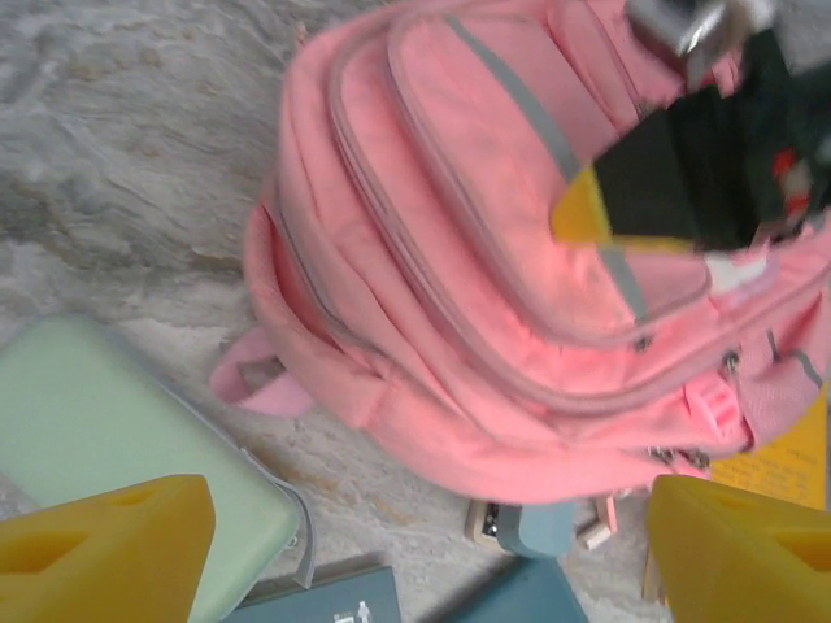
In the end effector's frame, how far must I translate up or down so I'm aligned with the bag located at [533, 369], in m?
0.059 m down

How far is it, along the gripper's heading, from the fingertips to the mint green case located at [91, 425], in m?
0.125 m

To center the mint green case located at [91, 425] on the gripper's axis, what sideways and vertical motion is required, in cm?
16.1 cm left / 8.2 cm down

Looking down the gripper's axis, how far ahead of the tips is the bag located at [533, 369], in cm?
14.2 cm

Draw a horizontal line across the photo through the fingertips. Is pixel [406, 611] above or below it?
below

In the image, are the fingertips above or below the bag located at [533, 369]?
below

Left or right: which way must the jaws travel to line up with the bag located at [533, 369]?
right

